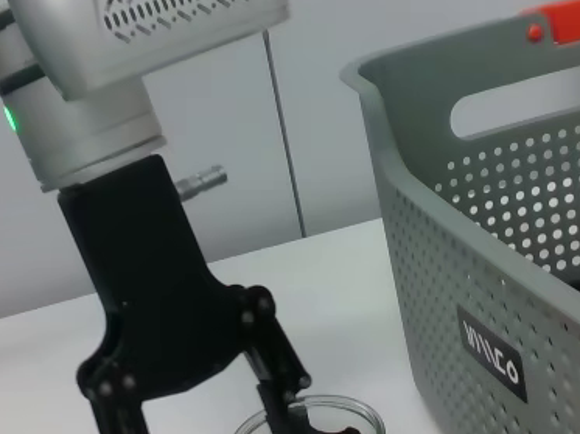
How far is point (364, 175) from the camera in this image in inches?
32.02

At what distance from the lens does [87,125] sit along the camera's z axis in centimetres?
37.3

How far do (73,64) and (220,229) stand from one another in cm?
45.6

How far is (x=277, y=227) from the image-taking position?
0.812 m

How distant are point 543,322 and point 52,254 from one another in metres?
0.525

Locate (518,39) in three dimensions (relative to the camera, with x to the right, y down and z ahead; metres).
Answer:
(0.127, -0.099, 0.530)

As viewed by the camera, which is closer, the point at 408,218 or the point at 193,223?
the point at 408,218

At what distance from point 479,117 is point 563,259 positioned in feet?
0.878

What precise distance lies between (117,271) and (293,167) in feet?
1.395

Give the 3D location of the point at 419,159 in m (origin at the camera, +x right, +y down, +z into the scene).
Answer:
(0.073, -0.033, 0.537)

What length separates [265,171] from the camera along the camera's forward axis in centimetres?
79.2

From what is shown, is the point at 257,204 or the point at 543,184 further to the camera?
the point at 257,204

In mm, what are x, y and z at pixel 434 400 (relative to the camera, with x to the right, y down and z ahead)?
(74, 95, 497)

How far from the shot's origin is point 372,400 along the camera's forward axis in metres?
0.547

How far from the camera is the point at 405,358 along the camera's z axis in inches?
22.87

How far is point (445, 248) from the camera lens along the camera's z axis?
1.312 ft

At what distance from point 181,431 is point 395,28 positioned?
15.25 inches

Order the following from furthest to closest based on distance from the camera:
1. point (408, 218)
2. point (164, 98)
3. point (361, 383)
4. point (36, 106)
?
1. point (164, 98)
2. point (361, 383)
3. point (408, 218)
4. point (36, 106)

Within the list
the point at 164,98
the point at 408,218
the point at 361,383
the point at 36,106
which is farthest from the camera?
the point at 164,98

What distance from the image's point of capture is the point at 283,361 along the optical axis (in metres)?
0.435

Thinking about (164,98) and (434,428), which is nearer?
(434,428)

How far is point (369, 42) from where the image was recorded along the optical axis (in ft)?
2.542

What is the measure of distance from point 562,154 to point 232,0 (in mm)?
270
